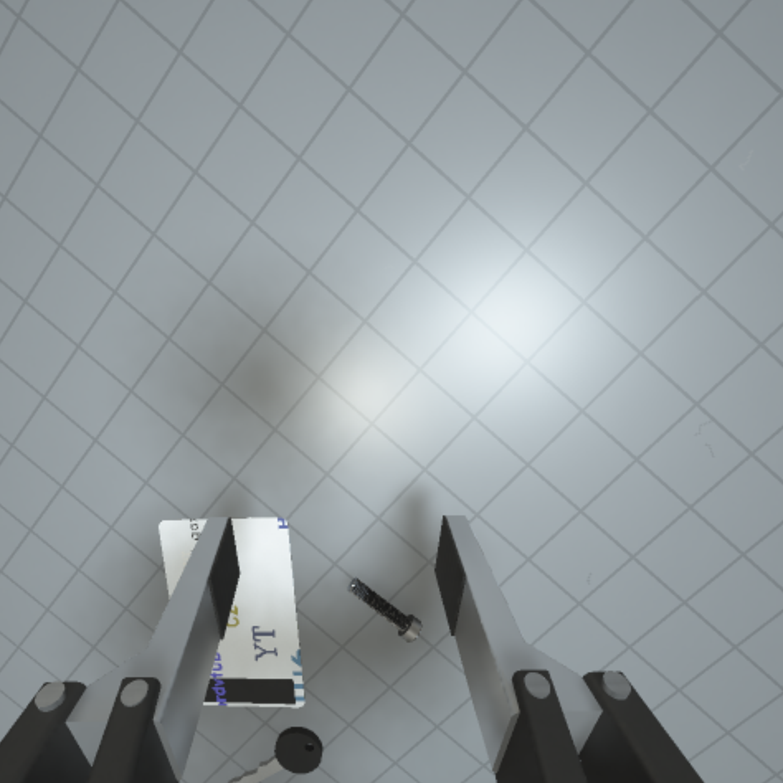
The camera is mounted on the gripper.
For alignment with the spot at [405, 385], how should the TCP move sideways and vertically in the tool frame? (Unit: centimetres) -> right by 2.5 / up by 3.3
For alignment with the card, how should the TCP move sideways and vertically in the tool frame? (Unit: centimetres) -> left by 3.4 / down by 5.9
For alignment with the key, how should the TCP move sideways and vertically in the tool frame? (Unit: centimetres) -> left by 2.4 / down by 12.0
